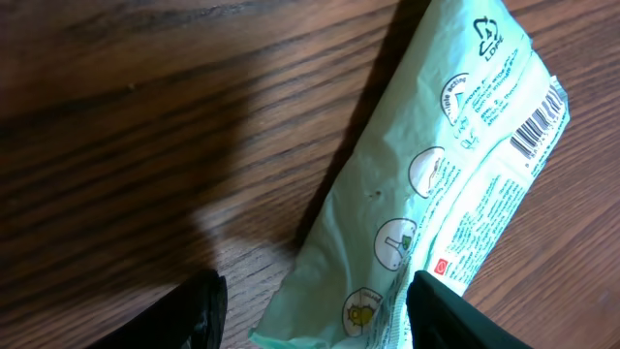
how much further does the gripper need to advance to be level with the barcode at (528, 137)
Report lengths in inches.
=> around 1.2 in
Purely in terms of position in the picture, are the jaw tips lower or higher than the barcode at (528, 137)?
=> lower
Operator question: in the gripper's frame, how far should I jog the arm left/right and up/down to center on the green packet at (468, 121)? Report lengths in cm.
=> right 4.6 cm, up 4.7 cm
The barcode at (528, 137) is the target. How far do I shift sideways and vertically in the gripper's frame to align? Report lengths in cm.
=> right 7.4 cm, up 3.7 cm
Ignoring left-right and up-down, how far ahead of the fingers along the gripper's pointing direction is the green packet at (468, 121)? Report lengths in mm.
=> around 17 mm
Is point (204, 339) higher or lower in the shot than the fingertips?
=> lower
